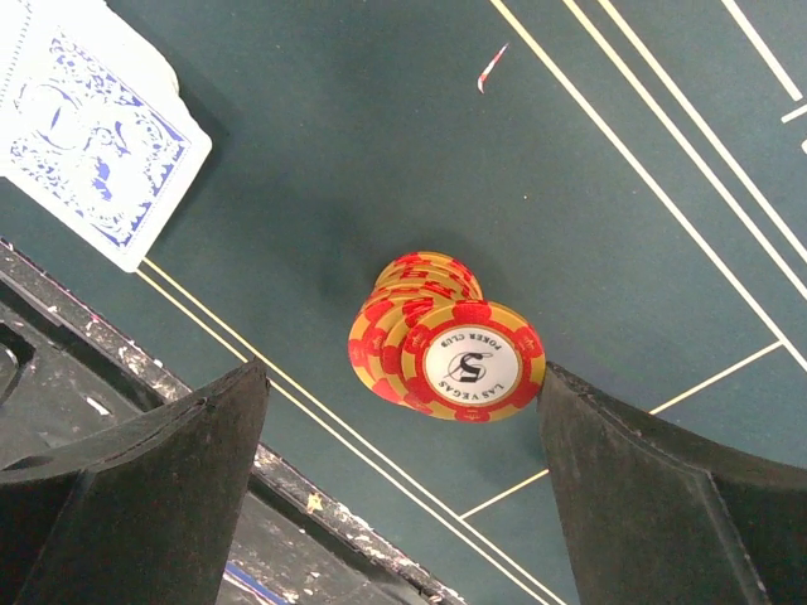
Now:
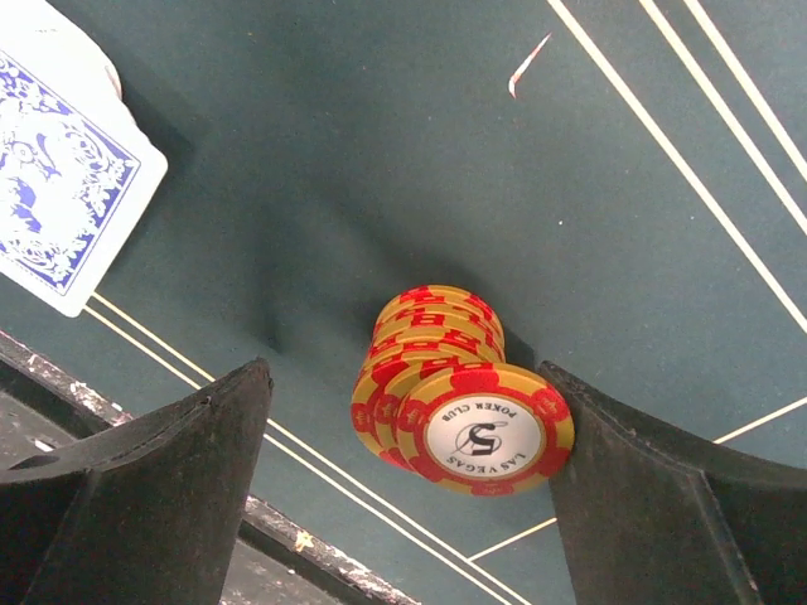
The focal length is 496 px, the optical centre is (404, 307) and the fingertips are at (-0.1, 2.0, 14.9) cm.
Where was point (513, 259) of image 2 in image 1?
[487, 228]
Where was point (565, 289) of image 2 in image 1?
[532, 255]
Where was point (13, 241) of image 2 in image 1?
[90, 208]
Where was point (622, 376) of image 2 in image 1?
[586, 335]
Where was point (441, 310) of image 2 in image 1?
[426, 269]
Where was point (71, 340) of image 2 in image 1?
[125, 300]
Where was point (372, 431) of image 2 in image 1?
[366, 365]
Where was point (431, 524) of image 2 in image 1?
[425, 479]
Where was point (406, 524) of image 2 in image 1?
[403, 479]
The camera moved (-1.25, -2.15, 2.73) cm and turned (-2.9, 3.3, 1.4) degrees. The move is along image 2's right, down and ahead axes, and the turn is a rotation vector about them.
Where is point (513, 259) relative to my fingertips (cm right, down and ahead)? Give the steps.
Same point in image 1: (487, 228)
Lens distortion: small
Without the rotation = (487, 228) rotated by (2.9, -3.3, -1.4) degrees = (456, 201)
Shift in y = 201 − 259 = -58 px
Pixels from centre = 201 − 307 = -106 px
Depth = (focal length × move down − pixels from centre × move ahead) / shift = (496 × (-2.15) − (-106) × 2.73) / (-58) = (-1066.4 − (-289.38)) / (-58) = -777.02 / (-58) = 13.4 cm
Right of the camera = (x − centre x) × depth / focal length = (513 − 404) × 13.4 / 496 = 2.9 cm
Down from the camera = (y − centre y) × depth / focal length = (259 − 307) × 13.4 / 496 = -1.3 cm
Offset = (right, down, depth) − fingertips = (2.9, -1.3, 13.4) − (-0.1, 2.0, 14.9) = (3.0, -3.3, -1.5) cm
Would the fingertips close on that exact spot? no
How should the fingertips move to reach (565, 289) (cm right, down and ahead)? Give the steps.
Same point in image 1: (532, 255)
Lens distortion: small
Without the rotation = (532, 255) rotated by (2.9, -3.3, -1.4) degrees = (501, 228)
Shift in x = 501 − 565 = -64 px
Pixels from centre = 501 − 404 = 97 px
Depth = (focal length × move right − pixels from centre × move ahead) / shift = (496 × (-1.25) − 97 × 2.73) / (-64) = (-620 − 264.81) / (-64) = -884.81 / (-64) = 13.8 cm
Right of the camera = (x − centre x) × depth / focal length = (565 − 404) × 13.8 / 496 = 4.5 cm
Down from the camera = (y − centre y) × depth / focal length = (289 − 307) × 13.8 / 496 = -0.5 cm
Offset = (right, down, depth) − fingertips = (4.5, -0.5, 13.8) − (-0.1, 2.0, 14.9) = (4.6, -2.5, -1.1) cm
Would the fingertips close on that exact spot? no
